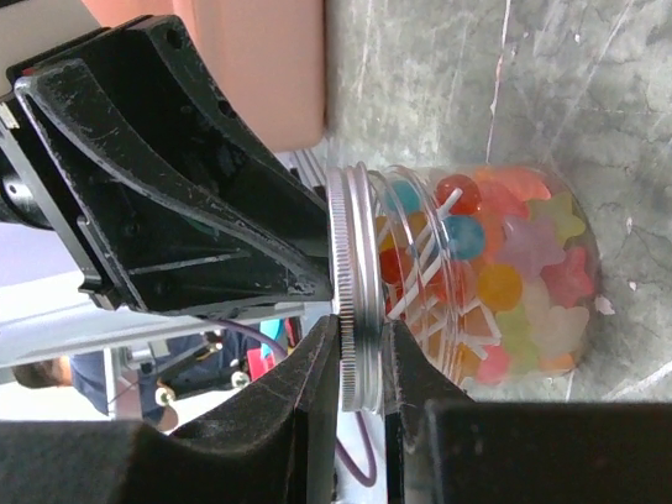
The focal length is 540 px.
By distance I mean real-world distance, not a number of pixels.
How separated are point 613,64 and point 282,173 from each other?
0.132 meters

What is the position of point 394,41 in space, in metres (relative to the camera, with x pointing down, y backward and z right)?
(-0.122, -0.310, 0.034)

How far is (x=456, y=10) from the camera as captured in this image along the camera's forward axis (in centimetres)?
23.0

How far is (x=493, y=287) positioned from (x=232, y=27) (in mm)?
358

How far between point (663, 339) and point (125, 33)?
8.47 inches

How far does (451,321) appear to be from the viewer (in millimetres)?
155

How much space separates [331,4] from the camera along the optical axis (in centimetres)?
44.0

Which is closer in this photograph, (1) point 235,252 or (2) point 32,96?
(2) point 32,96

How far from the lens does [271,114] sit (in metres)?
0.487

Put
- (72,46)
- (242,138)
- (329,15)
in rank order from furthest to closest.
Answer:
(329,15) > (242,138) > (72,46)

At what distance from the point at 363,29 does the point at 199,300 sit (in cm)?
23.5

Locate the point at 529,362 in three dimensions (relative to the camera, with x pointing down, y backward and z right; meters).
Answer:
(0.036, -0.167, 0.062)

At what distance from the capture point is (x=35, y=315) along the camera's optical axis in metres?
0.466

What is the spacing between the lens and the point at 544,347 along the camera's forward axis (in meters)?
0.165

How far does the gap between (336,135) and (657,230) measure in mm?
375

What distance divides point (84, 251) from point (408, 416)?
180 millimetres

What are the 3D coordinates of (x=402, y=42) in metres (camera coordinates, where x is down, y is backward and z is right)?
(-0.116, -0.298, 0.037)

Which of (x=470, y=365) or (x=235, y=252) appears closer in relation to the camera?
(x=470, y=365)

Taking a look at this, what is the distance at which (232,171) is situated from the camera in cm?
23.0

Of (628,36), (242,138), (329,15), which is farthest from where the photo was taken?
(329,15)

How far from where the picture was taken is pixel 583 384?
17.4 centimetres

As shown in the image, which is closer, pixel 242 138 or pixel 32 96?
pixel 32 96

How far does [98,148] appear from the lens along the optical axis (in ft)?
0.598
